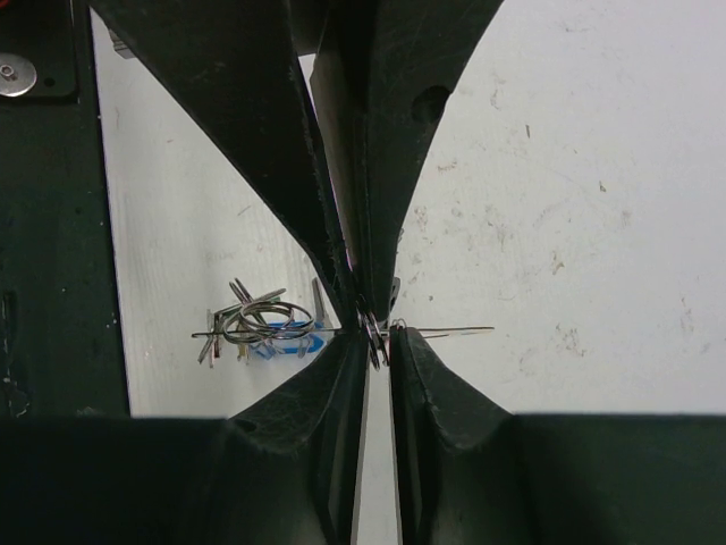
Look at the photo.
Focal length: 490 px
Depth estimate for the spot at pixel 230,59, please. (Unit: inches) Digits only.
2.6

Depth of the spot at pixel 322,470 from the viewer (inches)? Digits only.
2.4

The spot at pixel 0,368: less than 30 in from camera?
Yes.

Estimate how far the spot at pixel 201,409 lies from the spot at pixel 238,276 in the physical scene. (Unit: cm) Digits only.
9.3

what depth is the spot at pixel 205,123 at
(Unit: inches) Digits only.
3.0

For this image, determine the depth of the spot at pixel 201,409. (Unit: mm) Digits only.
336

